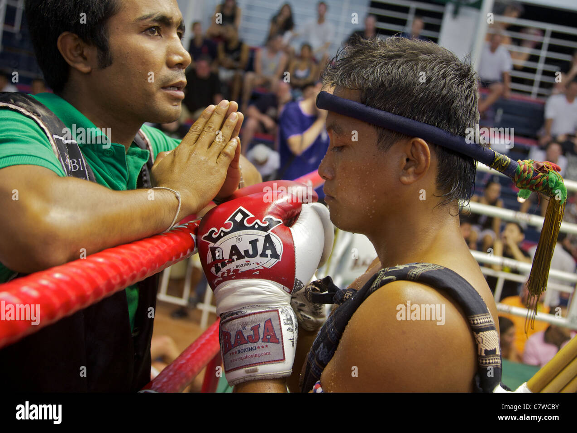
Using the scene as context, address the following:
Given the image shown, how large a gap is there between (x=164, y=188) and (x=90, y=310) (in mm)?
360

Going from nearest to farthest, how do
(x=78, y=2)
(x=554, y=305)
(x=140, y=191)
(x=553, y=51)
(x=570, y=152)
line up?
(x=140, y=191)
(x=78, y=2)
(x=554, y=305)
(x=570, y=152)
(x=553, y=51)

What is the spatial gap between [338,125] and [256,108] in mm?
5994

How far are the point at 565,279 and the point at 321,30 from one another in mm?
5963

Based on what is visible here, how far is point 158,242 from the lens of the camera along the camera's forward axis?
1013 mm

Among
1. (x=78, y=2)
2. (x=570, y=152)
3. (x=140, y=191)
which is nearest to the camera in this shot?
(x=140, y=191)

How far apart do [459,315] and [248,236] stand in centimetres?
50

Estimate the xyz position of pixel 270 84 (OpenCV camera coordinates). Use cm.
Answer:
(-29, -211, 773)

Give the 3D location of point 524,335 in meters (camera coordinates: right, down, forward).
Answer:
(2.18, 1.10, 4.45)

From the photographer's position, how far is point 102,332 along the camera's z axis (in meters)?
1.24

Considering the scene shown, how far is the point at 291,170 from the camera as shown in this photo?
176 inches

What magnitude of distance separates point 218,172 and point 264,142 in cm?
598

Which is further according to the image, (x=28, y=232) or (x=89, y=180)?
(x=89, y=180)

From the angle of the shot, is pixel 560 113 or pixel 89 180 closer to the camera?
pixel 89 180

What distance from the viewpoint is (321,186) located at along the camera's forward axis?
143 inches

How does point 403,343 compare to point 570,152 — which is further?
point 570,152

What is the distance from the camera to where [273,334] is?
1084 mm

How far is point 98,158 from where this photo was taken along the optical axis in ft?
4.71

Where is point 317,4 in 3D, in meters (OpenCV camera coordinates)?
(0.52, -3.71, 8.45)

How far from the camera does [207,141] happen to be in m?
1.35

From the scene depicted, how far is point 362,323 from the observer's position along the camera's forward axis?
1.02 meters

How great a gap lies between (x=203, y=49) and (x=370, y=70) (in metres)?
6.63

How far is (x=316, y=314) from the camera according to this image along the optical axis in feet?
5.00
